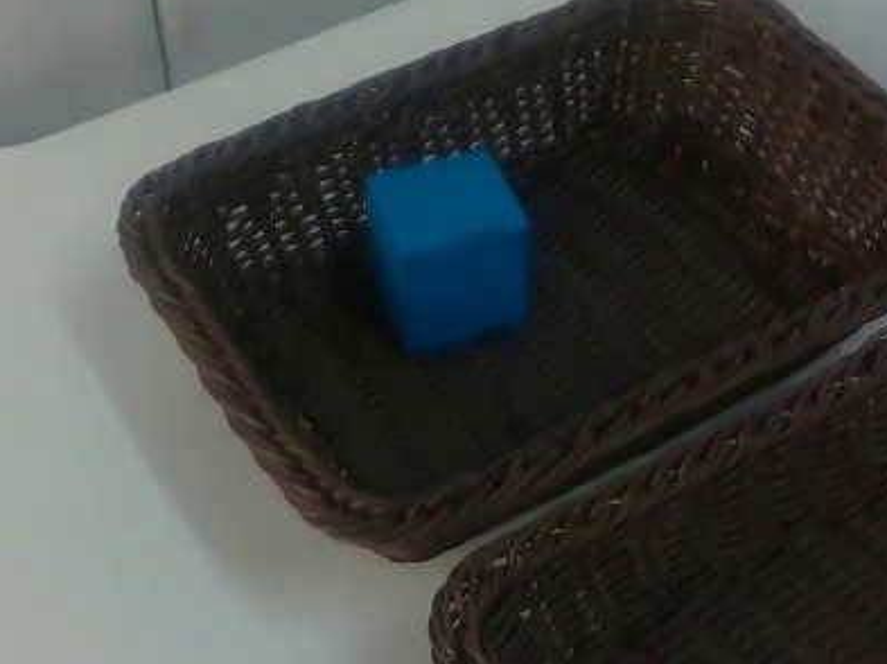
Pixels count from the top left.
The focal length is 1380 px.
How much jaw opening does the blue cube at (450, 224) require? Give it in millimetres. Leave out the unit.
58

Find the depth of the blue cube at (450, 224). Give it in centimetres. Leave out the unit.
50.7

